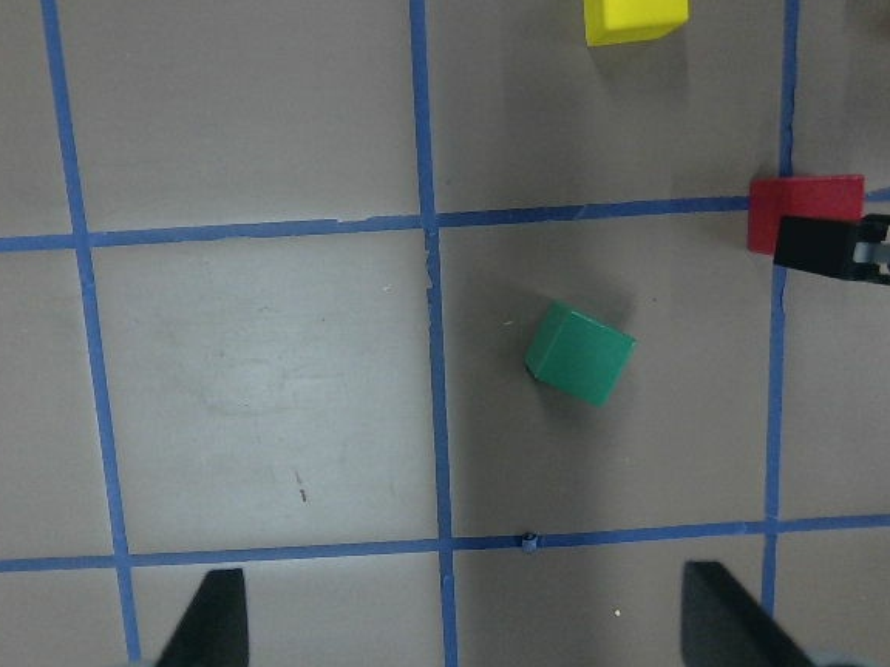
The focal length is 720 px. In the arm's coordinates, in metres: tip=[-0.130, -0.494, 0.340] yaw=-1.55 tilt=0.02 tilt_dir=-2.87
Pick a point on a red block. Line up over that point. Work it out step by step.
Red block: at (836, 198)
Where the gripper would land: (422, 342)
Error right in the image ≈ 0.253 m
Error up in the image ≈ 0.091 m
Image right, in the arm's axes = (cos(yaw), sin(yaw)) = (cos(-1.55), sin(-1.55)) = (0.021, -1.000)
Image up, in the arm's axes = (-sin(yaw), cos(yaw)) = (1.000, 0.021)
Move = error right * image right + error up * image up = 0.253 * (0.021, -1.000) + 0.091 * (1.000, 0.021) = (0.096, -0.251) m
Target = tip + move = (-0.130, -0.494) + (0.096, -0.251) = (-0.034, -0.745) m
Length of the move = sqrt(0.096^2 + (-0.251)^2) = 0.269 m
Lined up before the move (within 0.02 m)? 0.269 >= 0.02, so no
